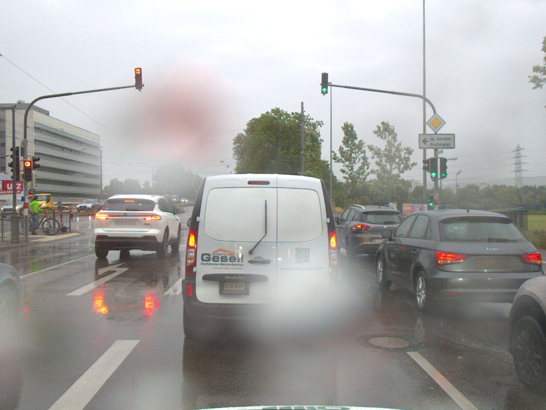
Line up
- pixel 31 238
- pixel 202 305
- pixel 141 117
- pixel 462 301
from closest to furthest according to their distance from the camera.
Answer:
pixel 202 305
pixel 462 301
pixel 141 117
pixel 31 238

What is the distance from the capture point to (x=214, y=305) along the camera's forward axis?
5.69 meters

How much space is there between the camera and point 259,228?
5.75 m

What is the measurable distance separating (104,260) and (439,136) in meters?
15.0

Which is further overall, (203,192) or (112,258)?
(112,258)

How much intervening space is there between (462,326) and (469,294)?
41cm

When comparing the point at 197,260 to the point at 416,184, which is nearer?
the point at 197,260

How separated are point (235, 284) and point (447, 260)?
323cm

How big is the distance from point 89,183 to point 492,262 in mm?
10219

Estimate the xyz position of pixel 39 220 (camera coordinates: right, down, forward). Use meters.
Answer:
(-9.89, 0.64, 23.42)

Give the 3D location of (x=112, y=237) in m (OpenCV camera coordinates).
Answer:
(-4.09, 0.78, 14.08)

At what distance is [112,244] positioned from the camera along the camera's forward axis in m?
14.2

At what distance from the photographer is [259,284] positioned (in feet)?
18.7

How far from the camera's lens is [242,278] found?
5.75 metres

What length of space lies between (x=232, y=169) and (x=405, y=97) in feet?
61.7

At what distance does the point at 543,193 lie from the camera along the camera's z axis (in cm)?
2187

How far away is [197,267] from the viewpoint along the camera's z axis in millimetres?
5790

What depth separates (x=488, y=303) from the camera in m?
7.23

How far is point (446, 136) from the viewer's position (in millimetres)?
23094

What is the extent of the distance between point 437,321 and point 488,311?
26.2 inches

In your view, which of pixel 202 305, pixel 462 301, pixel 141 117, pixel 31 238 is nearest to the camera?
pixel 202 305

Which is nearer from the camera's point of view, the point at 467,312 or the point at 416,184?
the point at 467,312

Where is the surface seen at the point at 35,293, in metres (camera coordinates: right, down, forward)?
(-9.84, 3.49, 22.92)
